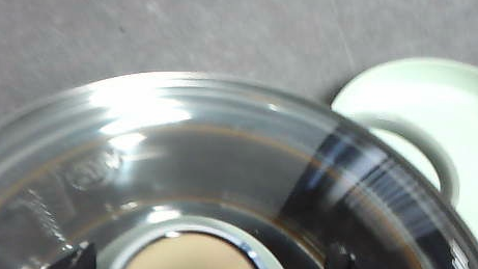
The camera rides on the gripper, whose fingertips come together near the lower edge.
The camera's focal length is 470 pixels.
Input: Could you work out how far sideways the hand has to go to line up with the lid near (139, 164)? Answer in a sentence.
Output: The left/right gap between the gripper fingers and the lid near (139, 164) measures 36 mm to the left.
Input: In the direction the gripper is pointing, how far off is the lid near (139, 164)? Answer in a sentence.
Output: Depth-wise, along the approach, the lid near (139, 164) lies in front of the fingers by 100 mm.
